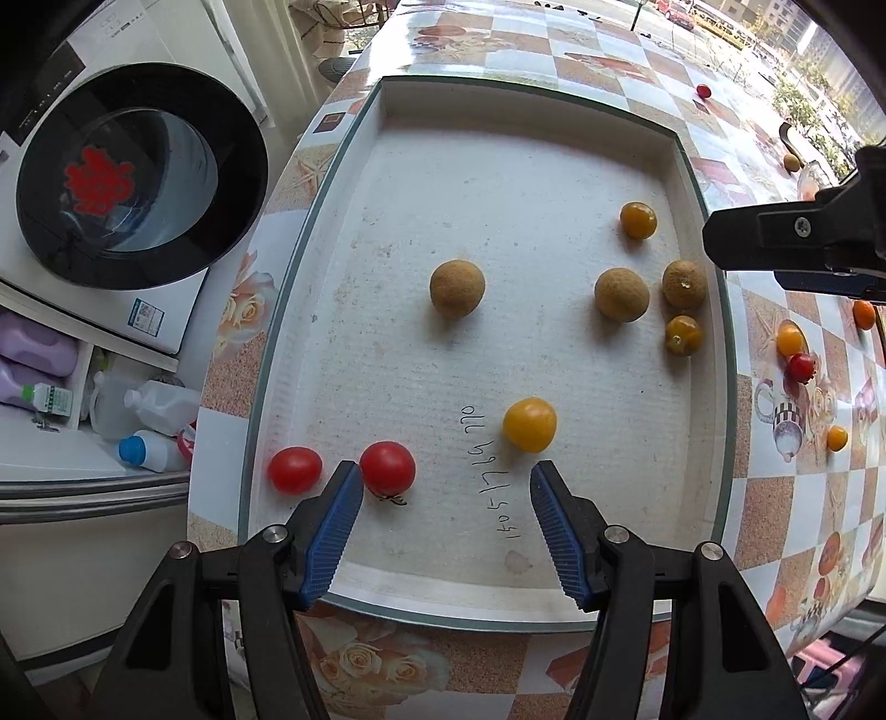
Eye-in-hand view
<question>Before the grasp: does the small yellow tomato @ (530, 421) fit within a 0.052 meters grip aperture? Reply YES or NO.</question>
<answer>YES.</answer>
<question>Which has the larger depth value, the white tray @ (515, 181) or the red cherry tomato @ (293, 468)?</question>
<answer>The white tray.</answer>
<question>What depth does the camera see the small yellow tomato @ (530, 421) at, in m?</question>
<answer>0.13 meters.</answer>
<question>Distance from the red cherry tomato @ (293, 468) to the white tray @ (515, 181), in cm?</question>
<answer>19 centimeters.</answer>
